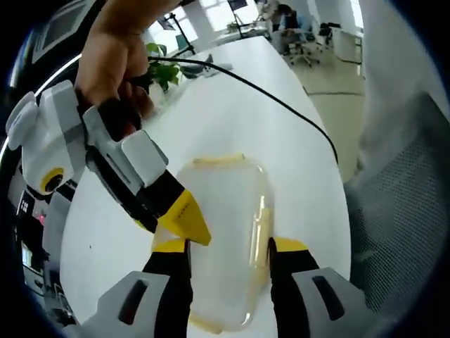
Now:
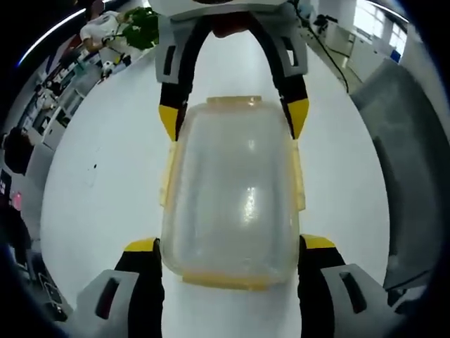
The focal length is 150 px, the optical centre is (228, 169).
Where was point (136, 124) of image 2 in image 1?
[110, 224]
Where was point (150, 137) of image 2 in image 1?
[115, 244]
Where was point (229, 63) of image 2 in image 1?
[180, 151]
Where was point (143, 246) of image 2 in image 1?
on the gripper
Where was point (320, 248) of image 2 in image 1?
on the gripper
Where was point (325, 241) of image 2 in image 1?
on the gripper
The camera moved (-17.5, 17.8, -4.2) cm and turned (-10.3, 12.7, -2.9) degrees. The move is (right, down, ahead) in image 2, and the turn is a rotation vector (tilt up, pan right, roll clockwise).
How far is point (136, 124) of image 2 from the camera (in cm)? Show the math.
Same point in image 1: (110, 224)
Lens distortion: too large to triangulate
Estimated depth ≈ 26.8 cm
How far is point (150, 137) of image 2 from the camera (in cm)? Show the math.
Same point in image 1: (115, 244)
Lens distortion: too large to triangulate
Estimated depth ≈ 24.5 cm
